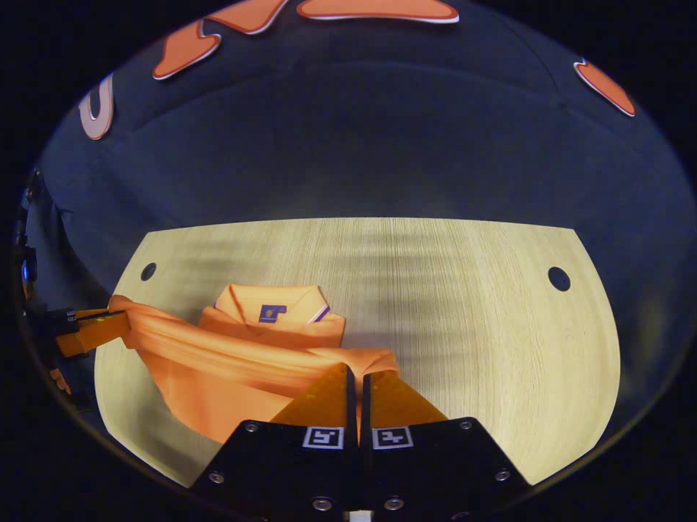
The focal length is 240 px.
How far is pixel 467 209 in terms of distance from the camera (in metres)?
0.37

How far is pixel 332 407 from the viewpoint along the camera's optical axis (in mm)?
88

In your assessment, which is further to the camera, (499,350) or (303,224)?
(303,224)

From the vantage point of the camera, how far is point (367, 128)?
242mm

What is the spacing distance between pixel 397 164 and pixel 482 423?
39.5 cm

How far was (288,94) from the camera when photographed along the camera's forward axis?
0.19m

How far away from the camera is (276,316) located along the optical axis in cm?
30.4

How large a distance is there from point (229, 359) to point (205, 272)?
295mm

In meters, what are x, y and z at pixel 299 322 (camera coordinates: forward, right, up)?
(0.289, -0.064, -0.091)

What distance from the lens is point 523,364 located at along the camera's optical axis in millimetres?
211

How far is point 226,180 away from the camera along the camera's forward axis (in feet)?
1.11

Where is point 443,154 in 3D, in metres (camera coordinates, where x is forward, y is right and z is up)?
(0.265, 0.125, 0.162)

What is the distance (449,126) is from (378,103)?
3.55 inches

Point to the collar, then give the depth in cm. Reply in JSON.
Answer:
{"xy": [272, 308], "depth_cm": 31.5}

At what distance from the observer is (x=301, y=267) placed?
14.47 inches

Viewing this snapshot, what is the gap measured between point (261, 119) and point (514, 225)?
1.577 feet

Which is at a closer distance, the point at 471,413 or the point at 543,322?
the point at 471,413
